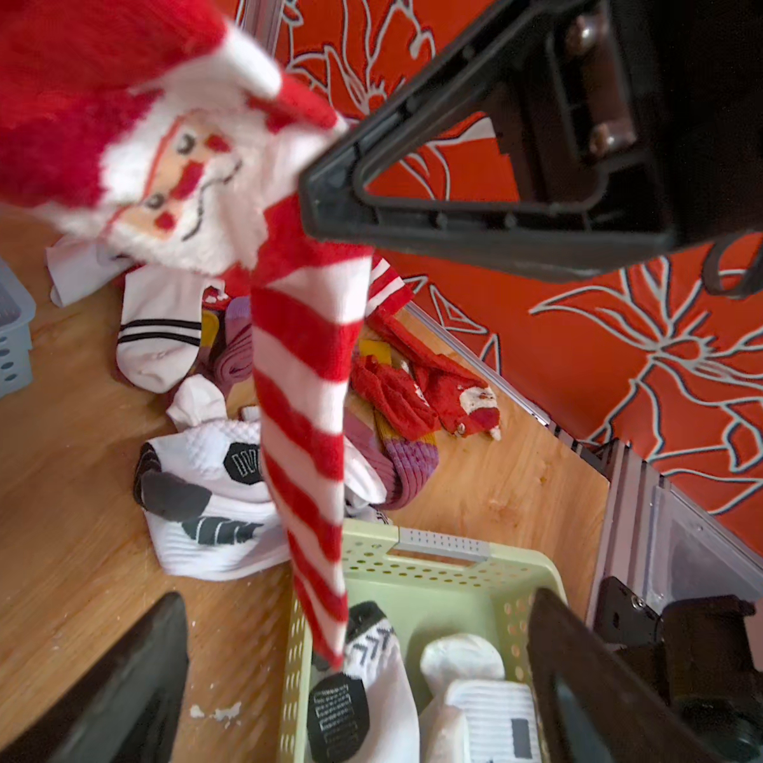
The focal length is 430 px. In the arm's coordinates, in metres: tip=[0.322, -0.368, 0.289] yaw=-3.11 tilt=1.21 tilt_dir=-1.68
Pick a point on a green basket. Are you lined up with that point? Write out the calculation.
Green basket: at (439, 599)
Spot straight below the gripper: (214, 714)
Offset right in the picture ≈ 0.176 m
Offset up in the picture ≈ 0.078 m
Picture right, in the arm's axes = (cos(yaw), sin(yaw)) = (cos(-3.11), sin(-3.11)) = (-1.000, -0.032)
Picture up, in the arm's axes = (-sin(yaw), cos(yaw)) = (0.032, -1.000)
Move = offset right * picture right + offset up * picture up = 0.176 * (-1.000, -0.032) + 0.078 * (0.032, -1.000) = (-0.174, -0.084) m
Goal = tip + move = (0.322, -0.368) + (-0.174, -0.084) = (0.148, -0.452) m
Length of the move = sqrt((-0.174)^2 + (-0.084)^2) = 0.193 m
Lined up (within 0.02 m)? 0.193 >= 0.02, so no
